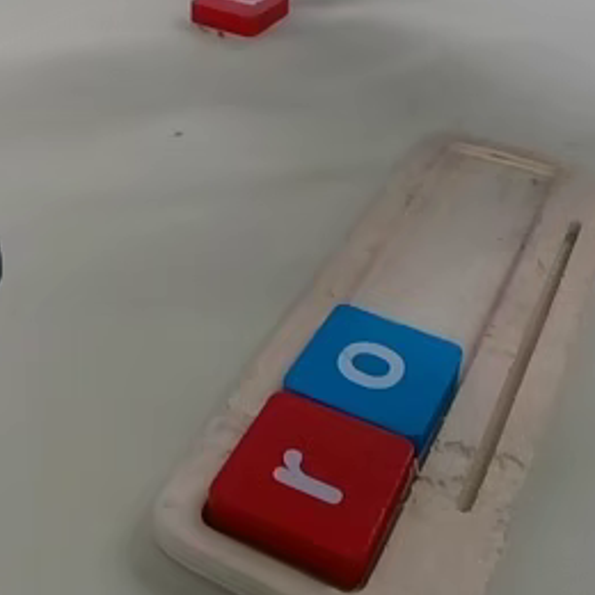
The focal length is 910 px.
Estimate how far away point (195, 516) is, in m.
0.165
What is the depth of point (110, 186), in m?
0.270
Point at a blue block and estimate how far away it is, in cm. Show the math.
Location: (374, 369)
Endpoints: (313, 338), (446, 404)
Span in the image = √((446 - 313)² + (404 - 338)²) = 148 px
Physical span ≈ 3.0 cm
Distance = focal length · physical span / span in the image = 910 · 3.0 / 148 = 18.4 cm
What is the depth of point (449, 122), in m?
0.301
